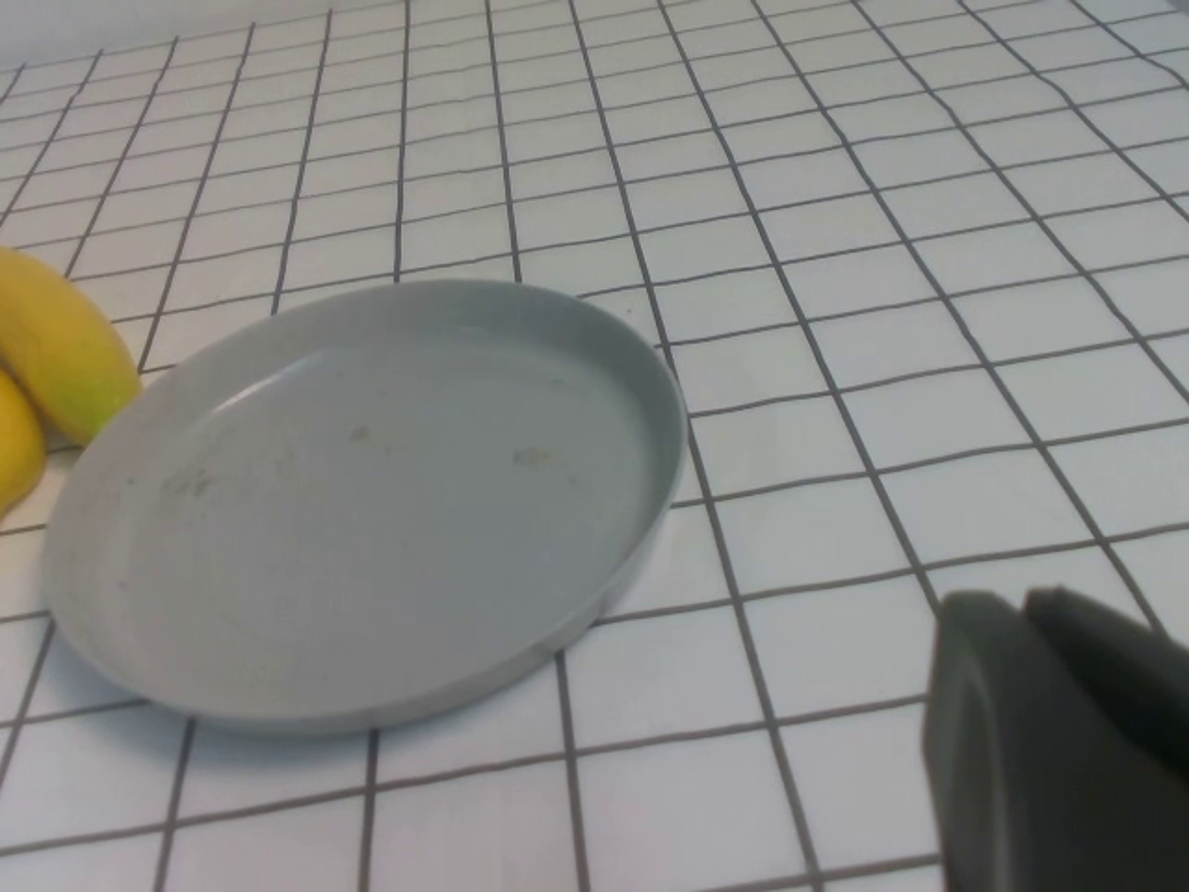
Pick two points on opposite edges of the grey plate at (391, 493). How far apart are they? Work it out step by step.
True size ≈ 18.5 cm
Edge pixels: (50, 605), (684, 415)
Apparent size = √((684 - 50)² + (605 - 415)²) = 662 px
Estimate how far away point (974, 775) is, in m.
0.103
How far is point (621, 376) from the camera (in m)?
0.368
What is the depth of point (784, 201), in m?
0.455
